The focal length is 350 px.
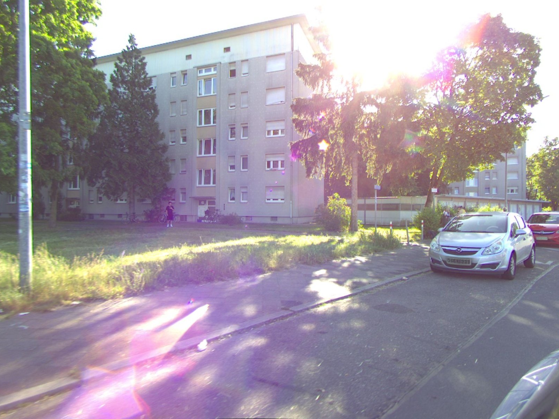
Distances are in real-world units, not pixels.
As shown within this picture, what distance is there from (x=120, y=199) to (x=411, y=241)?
29.2 metres

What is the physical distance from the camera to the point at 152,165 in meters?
27.0

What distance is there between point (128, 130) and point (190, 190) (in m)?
7.23

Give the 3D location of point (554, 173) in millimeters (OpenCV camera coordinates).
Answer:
(48252, -6134, 64652)

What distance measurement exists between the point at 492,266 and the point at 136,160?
2424 cm

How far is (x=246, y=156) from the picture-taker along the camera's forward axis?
3000 cm

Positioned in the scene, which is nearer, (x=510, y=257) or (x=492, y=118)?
(x=510, y=257)

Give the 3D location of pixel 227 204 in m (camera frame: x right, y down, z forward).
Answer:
(-4.59, -0.47, 30.15)

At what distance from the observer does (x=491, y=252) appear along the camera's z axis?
781cm

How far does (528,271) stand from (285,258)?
5.89 m

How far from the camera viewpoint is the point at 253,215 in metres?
29.5

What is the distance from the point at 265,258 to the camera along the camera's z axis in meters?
8.23

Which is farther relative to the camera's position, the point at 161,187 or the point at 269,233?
the point at 161,187

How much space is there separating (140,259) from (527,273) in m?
9.06

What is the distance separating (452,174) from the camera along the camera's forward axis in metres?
20.6

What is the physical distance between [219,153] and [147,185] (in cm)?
682

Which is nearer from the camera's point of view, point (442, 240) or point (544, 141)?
point (442, 240)

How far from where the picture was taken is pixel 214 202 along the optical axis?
3089cm

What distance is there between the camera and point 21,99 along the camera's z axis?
16.1 ft

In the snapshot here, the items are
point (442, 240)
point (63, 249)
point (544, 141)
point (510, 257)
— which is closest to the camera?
point (510, 257)

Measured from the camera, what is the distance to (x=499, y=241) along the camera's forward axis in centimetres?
783

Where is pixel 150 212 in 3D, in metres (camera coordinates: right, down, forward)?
(-11.68, 0.25, 30.56)

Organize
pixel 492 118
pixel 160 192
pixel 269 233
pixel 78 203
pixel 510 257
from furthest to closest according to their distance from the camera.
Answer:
pixel 78 203 > pixel 160 192 > pixel 492 118 > pixel 269 233 > pixel 510 257
